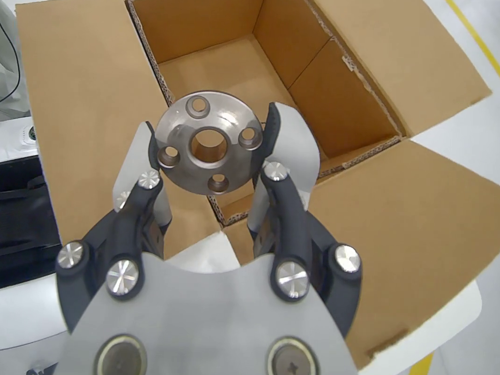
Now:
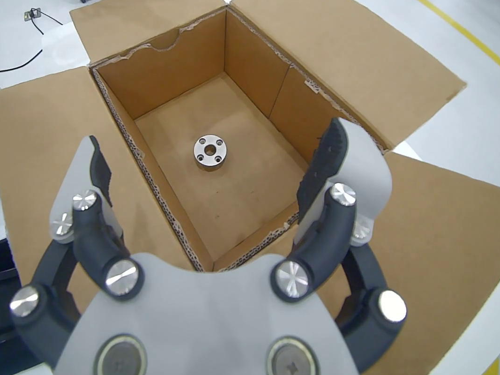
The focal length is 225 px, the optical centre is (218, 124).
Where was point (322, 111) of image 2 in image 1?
[351, 90]
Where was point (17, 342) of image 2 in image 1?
[6, 260]
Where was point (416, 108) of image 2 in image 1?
[442, 105]
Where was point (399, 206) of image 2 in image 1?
[412, 187]
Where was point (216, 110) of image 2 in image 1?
[238, 71]
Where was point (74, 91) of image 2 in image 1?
[110, 19]
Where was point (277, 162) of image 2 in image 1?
hidden
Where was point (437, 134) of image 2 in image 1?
[431, 141]
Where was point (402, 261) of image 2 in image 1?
[409, 232]
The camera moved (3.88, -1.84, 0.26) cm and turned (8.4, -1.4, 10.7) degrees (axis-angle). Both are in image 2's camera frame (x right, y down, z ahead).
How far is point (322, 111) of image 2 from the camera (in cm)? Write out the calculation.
Match in image 1: (351, 90)
Lens distortion: small
Corrected for the turn = (351, 90) rotated by (-8.4, 1.4, -10.7) degrees = (350, 98)
Parallax in x = 350 - 322 = 28 px
Pixels from centre = 350 - 218 = 132 px
Depth = (focal length × move right - pixels from centre × move ahead) / parallax = (225 × 3.88 - 132 × 0.26) / 28 = (873 - 34.32) / 28 = 838.68 / 28 = 30.0 cm
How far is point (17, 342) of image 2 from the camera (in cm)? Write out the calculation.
Match in image 1: (6, 260)
Lens distortion: too large to triangulate
Depth ≈ 47.6 cm
